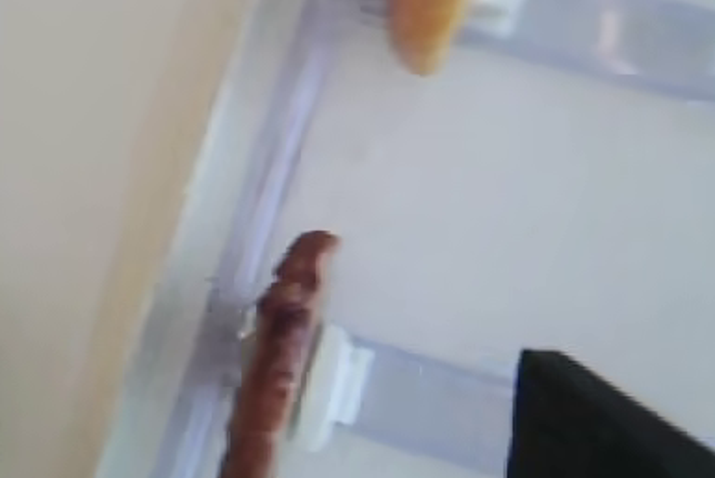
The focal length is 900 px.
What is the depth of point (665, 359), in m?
0.323
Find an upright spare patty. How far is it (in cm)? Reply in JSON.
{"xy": [270, 374], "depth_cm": 24.3}
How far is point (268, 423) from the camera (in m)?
0.242
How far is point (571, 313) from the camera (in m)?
0.327
